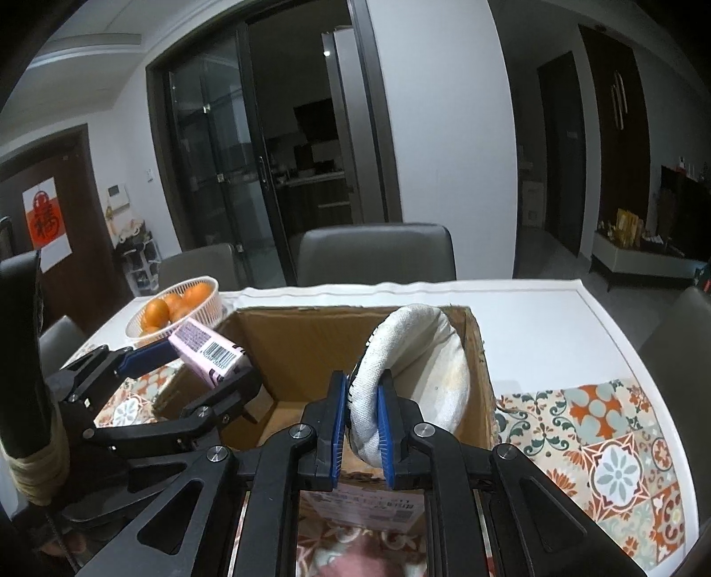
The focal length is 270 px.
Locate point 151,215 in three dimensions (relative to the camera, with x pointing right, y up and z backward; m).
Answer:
(-1.567, 0.681, -1.539)

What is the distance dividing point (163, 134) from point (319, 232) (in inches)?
66.42

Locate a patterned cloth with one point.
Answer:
[621, 448]

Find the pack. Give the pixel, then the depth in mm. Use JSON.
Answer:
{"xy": [209, 355], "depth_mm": 140}

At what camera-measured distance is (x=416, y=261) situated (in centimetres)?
56.4

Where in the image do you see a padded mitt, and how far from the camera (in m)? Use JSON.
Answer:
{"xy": [417, 363], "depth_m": 0.139}

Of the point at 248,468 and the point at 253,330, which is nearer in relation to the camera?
the point at 248,468

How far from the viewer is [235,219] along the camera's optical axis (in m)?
1.582

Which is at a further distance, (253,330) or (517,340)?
(517,340)

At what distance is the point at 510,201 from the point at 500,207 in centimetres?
6.3

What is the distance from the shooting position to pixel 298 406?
318 millimetres

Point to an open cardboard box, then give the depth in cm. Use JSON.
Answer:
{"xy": [311, 350], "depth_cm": 26.4}

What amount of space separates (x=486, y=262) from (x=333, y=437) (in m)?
1.407

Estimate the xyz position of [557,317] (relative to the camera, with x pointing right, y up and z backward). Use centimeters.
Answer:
(34.4, -2.0, -38.6)

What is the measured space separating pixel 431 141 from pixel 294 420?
1.207 metres

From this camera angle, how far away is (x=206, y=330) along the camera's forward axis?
15.5cm

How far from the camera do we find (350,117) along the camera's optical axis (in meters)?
1.201

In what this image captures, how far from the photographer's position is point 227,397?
0.119 metres

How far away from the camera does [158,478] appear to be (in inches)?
2.60

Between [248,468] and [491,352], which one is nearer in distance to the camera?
[248,468]

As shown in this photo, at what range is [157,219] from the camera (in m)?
1.544
